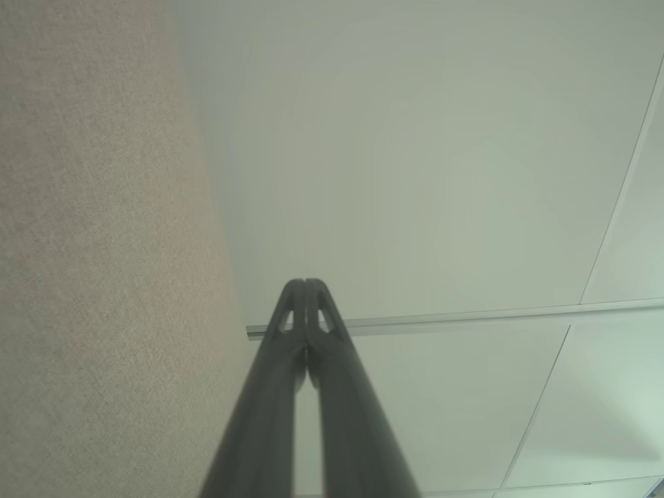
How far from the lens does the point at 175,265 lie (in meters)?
0.299

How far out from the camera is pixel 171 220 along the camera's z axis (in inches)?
11.91

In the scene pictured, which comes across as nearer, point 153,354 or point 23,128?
point 23,128

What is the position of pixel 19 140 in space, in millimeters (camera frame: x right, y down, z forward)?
(-150, -53, 151)

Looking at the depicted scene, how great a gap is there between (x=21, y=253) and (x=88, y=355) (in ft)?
0.236

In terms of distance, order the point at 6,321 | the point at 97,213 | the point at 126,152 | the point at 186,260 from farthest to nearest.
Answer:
1. the point at 186,260
2. the point at 126,152
3. the point at 97,213
4. the point at 6,321

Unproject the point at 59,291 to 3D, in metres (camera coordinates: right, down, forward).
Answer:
(-0.145, 0.022, 0.168)

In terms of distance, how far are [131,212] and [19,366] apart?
126mm

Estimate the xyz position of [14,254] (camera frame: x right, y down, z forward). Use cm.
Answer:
(-14.8, 0.2, 14.5)

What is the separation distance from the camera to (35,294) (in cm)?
15.5

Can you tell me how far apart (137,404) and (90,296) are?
9.1cm

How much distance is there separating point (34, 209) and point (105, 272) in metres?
0.059

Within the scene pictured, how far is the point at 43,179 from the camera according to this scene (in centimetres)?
16.3

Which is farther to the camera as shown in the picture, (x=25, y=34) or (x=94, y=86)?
(x=94, y=86)

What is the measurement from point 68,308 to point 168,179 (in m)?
0.162

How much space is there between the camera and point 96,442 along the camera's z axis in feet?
0.614

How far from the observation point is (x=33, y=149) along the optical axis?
0.159 meters

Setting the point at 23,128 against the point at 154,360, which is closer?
the point at 23,128

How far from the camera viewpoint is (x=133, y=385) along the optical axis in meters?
0.225

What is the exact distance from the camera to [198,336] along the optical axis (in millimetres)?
339

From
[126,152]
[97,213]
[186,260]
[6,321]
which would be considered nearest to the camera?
[6,321]

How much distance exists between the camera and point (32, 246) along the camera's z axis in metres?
0.154

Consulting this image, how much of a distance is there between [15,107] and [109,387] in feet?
0.540
